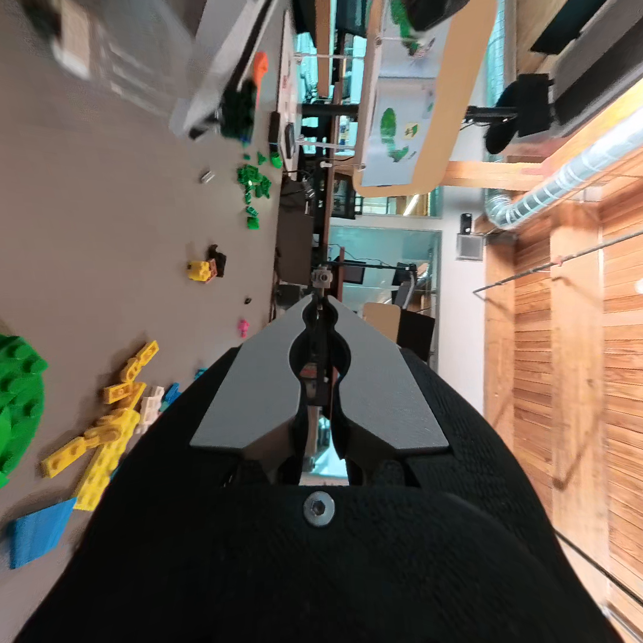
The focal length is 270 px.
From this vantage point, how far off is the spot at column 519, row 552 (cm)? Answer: Approximately 4.6 cm.
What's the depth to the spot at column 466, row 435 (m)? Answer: Approximately 0.067 m.
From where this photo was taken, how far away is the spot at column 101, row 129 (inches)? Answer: Approximately 5.1 in.
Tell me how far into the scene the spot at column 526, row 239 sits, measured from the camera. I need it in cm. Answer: Approximately 371.5 cm.
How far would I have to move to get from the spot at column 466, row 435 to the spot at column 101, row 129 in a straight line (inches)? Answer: Approximately 7.7 in.
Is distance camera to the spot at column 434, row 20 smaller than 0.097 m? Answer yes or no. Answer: No.
